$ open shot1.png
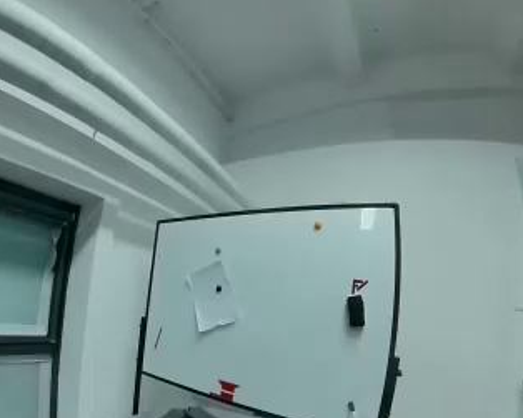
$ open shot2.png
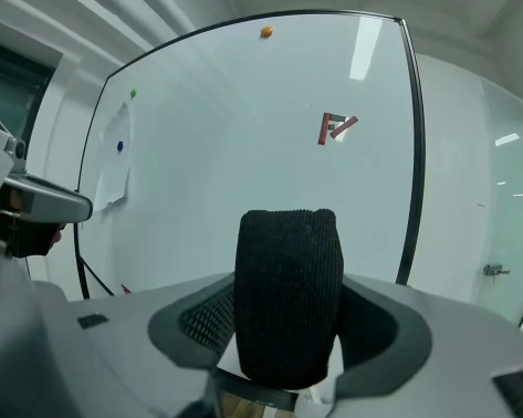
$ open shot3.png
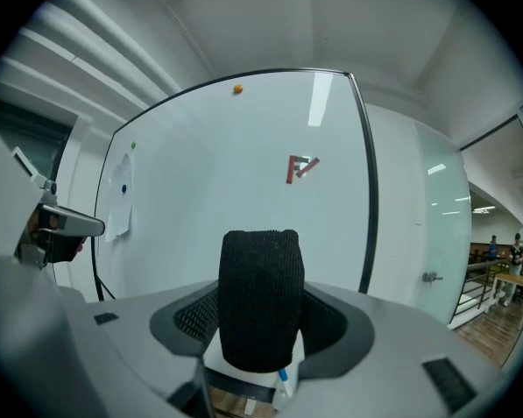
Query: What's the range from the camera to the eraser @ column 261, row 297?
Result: 0.07 m
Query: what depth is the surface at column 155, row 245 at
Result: 0.30 m
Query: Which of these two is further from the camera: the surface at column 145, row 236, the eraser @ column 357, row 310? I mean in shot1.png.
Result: The surface at column 145, row 236
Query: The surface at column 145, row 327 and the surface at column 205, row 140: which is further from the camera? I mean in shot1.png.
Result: The surface at column 205, row 140
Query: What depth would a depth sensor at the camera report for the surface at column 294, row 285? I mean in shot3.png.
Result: 0.08 m
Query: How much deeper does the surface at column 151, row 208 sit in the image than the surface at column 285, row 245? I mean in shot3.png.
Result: 0.23 m
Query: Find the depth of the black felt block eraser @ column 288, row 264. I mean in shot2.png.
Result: 0.08 m
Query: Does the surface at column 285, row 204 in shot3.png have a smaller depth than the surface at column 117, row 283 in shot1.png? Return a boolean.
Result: True
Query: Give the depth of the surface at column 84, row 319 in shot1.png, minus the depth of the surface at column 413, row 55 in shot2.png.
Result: 0.85 m
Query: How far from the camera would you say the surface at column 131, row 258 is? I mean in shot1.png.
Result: 1.37 m
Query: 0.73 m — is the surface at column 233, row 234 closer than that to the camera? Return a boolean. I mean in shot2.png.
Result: True
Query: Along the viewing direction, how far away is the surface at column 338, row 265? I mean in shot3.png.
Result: 0.20 m
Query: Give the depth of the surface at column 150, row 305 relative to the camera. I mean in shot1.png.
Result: 1.22 m
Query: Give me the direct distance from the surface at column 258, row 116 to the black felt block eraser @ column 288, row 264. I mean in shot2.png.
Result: 0.27 m
